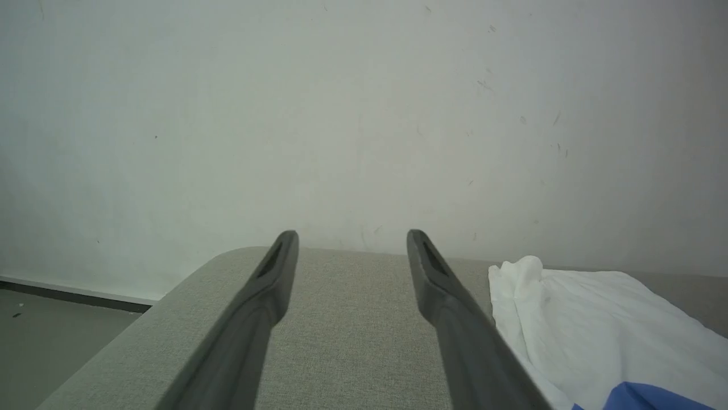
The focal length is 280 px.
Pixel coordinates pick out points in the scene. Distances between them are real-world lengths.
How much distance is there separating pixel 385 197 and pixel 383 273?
0.196 m

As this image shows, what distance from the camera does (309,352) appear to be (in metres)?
0.313

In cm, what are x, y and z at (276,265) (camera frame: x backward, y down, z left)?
(-8.5, 2.0, 2.6)

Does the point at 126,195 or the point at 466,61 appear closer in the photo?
the point at 466,61

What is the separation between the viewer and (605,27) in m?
0.457

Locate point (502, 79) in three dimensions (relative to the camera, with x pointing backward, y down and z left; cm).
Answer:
(-50.9, -21.7, -25.7)

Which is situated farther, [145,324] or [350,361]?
[145,324]

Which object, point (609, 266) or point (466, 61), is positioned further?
point (609, 266)

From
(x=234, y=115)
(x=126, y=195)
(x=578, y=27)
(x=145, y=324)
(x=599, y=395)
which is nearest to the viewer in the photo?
(x=599, y=395)

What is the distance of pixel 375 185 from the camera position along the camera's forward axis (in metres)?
0.614

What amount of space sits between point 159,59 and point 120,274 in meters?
0.643

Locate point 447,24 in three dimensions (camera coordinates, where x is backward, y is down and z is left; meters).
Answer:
(-0.490, -0.307, -0.151)

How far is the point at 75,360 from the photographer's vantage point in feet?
2.358

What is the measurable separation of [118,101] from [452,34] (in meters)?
0.734

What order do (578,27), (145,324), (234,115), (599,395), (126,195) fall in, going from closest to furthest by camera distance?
(599,395)
(145,324)
(578,27)
(234,115)
(126,195)

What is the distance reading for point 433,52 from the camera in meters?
0.509

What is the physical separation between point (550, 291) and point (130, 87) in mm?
908

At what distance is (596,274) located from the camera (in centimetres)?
46.5

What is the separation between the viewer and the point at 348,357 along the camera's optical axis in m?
0.304

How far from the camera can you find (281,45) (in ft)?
1.768

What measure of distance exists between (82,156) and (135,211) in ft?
0.612

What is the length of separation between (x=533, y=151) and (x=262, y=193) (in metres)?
0.587

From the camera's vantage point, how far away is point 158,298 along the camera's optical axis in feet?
2.726
